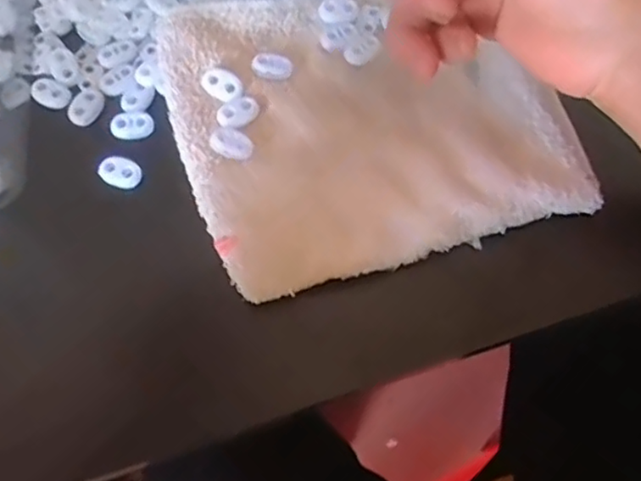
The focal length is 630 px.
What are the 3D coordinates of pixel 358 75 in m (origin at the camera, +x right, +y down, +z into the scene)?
(0.021, -0.090, 0.346)

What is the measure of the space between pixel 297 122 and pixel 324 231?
2.66 inches

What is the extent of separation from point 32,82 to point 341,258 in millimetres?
208

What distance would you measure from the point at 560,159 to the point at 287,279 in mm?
151

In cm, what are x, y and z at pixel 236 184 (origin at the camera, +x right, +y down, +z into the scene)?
(-4.2, -2.8, 31.8)

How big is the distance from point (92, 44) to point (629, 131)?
295 millimetres

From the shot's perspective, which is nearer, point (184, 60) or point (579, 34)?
point (579, 34)

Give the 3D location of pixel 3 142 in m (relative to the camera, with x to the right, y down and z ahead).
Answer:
(-0.172, -0.053, 0.355)

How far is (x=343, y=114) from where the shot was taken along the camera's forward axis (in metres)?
0.339

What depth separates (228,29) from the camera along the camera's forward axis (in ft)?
1.156

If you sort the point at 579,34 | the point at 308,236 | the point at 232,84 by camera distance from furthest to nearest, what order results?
1. the point at 232,84
2. the point at 308,236
3. the point at 579,34

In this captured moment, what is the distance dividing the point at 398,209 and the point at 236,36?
0.137m

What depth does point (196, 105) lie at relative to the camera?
34.0cm

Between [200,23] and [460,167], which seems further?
[200,23]

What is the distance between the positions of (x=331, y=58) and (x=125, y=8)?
126 mm

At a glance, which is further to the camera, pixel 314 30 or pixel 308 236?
pixel 314 30

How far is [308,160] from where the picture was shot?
1.072ft

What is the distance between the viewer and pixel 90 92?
1.186 ft

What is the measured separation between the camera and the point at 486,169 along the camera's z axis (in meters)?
0.304

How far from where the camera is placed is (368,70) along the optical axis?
0.346 meters

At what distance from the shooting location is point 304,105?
1.126 ft

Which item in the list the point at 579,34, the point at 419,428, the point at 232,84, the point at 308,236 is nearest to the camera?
the point at 579,34

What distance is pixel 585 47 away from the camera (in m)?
0.239
